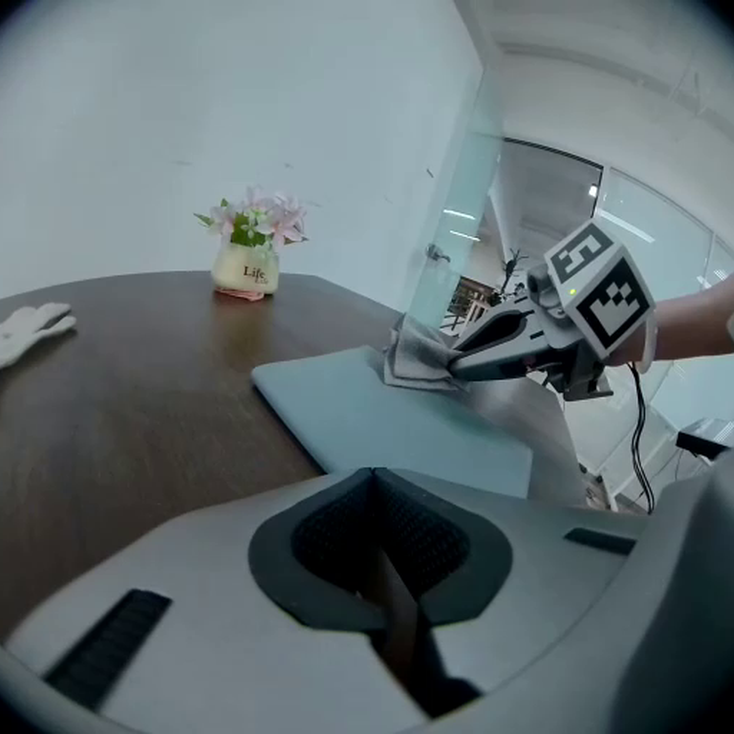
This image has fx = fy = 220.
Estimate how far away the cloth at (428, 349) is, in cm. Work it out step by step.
Real span: about 6.6 cm
Edges: (423, 388), (432, 328)
Apparent span = sqrt((432 - 423)^2 + (388 - 328)^2) = 61 px
Distance = focal length * real span / apparent span = 220 * 6.6 / 61 = 23.8 cm
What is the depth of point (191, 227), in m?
0.375
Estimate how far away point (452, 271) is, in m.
1.566
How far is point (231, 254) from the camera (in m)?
0.315
